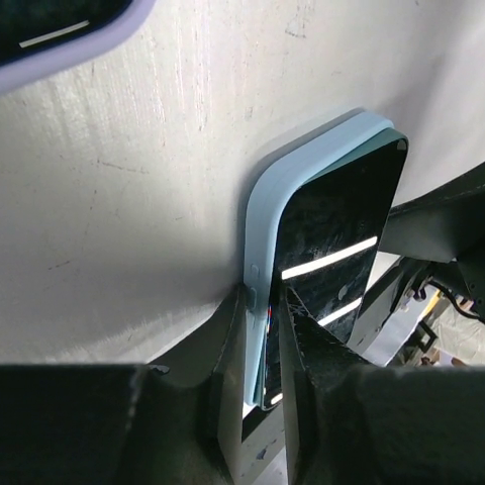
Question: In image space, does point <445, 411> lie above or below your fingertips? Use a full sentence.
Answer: In the image, point <445, 411> is below the fingertips.

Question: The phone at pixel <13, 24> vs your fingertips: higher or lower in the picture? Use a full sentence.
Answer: The phone at pixel <13, 24> is higher in the picture.

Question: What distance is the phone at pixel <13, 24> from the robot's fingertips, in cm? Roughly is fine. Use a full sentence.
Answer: The phone at pixel <13, 24> sits 12 cm from the gripper's fingertips.

